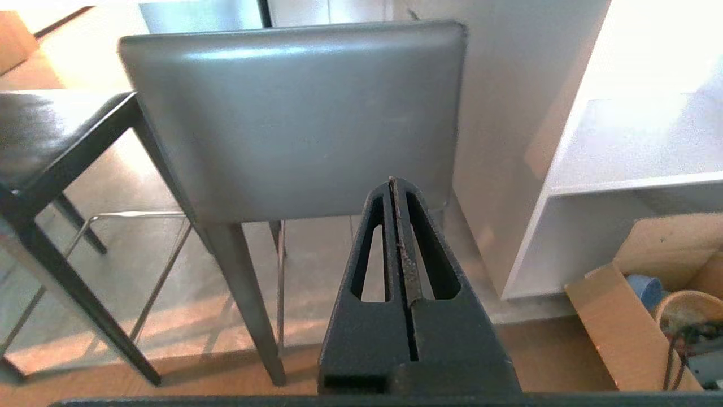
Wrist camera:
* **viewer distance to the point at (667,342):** 0.686 metres.
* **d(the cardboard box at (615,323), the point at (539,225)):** 0.353 metres.
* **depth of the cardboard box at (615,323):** 0.763 metres.
